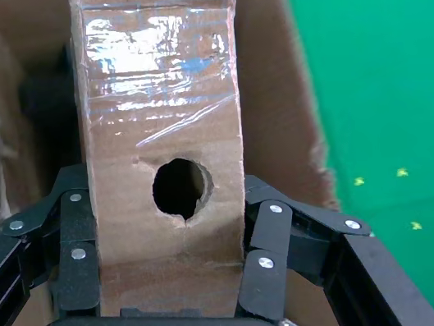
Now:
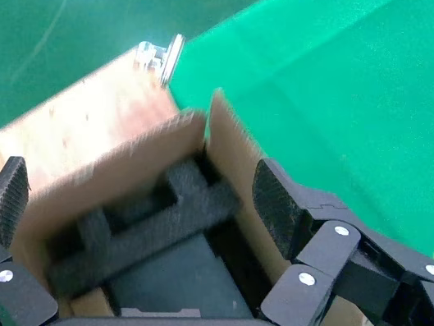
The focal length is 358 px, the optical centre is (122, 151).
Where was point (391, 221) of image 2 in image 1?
[359, 146]
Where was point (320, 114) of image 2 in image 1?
[336, 37]
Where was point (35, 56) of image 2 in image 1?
out of view
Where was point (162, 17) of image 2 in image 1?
out of view
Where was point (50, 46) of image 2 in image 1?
out of view
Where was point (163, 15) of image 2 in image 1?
out of view
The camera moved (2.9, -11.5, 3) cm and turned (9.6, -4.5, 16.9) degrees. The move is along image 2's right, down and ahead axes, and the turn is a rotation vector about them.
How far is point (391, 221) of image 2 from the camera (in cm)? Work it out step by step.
Match in image 1: (359, 146)
Lens distortion: small
Corrected for the turn = (359, 146) rotated by (-9.6, 4.5, -16.9) degrees = (396, 130)
Disparity in y = 130 - 221 = -91 px
Pixels from centre = 130 - 151 = -21 px
Depth = (focal length × move down - pixels from centre × move ahead) / disparity = (358 × (-11.5) - (-21) × 3) / (-91) = (-4117 - (-63)) / (-91) = -4054 / (-91) = 44.5 cm
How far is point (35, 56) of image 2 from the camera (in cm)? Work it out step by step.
Match in image 1: out of view, so can't triangulate
Estimated depth ≈ 51.6 cm
